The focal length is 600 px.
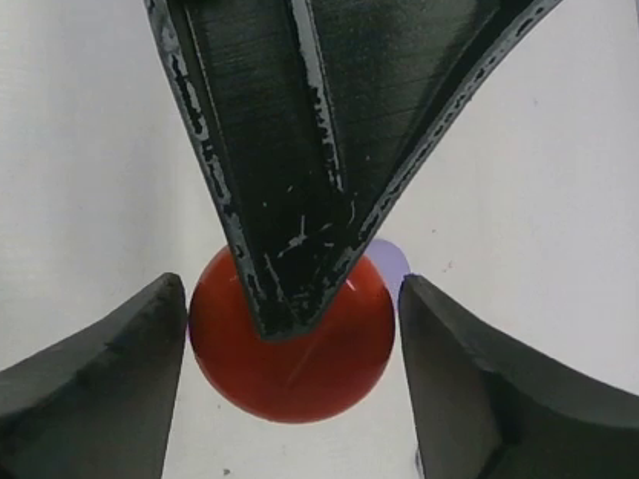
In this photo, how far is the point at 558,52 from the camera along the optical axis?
0.53m

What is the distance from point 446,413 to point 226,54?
2.89 inches

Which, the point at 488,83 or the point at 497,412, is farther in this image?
the point at 488,83

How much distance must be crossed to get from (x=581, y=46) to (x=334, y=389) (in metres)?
0.51

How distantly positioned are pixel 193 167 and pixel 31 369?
254 millimetres

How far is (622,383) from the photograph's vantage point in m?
0.53

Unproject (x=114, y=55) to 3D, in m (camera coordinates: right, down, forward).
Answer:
(-0.110, -0.099, 0.312)

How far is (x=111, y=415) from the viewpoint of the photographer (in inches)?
3.48

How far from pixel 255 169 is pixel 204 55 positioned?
23 millimetres

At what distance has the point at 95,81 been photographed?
1.003ft

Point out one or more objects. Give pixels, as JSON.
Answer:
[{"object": "lilac disc", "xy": [385, 262]}]

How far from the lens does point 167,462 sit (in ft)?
1.02

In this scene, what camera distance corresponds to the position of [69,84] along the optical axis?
0.30 metres

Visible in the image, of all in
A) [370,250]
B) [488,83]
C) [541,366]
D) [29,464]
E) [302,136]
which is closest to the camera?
[29,464]

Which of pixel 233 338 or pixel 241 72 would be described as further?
pixel 233 338

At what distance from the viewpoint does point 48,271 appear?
0.939 ft

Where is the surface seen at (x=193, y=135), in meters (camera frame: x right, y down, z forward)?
(-0.023, -0.019, 0.107)

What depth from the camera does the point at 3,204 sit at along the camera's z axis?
278 mm
